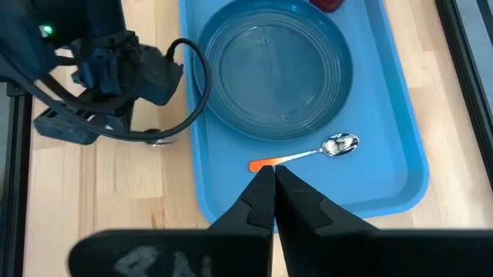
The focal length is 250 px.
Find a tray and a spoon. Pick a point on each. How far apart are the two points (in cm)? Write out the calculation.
Tray: pixel (373, 180), depth ≈ 39.2 cm
Spoon: pixel (340, 145), depth ≈ 38.6 cm
Offset across the image ≈ 8.0 cm
Depth offset = 39.2 - 38.6 = 0.6 cm
Total distance = √(offset across the image² + depth offset²) = √(8.0² + 0.6²) = 8.0 cm
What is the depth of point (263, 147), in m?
0.388
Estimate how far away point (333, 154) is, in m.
0.388
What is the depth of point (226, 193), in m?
0.370
